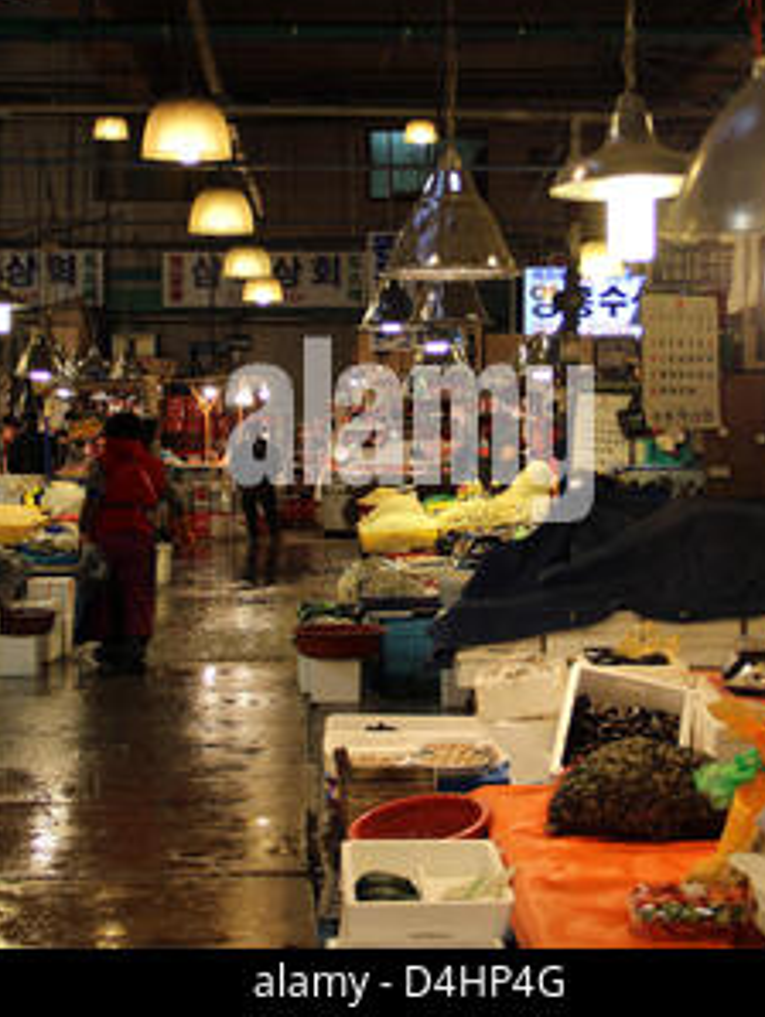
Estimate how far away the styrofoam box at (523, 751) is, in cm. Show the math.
Endpoints: (488, 729), (556, 729)
Real size ≈ 27.3 cm
Size in the image = 556 - 488 = 68 px
Focal length ≈ 1450 px
Distance from the camera = focal length · real size / size in the image = 1450 · 27.3 / 68 = 582.1 cm
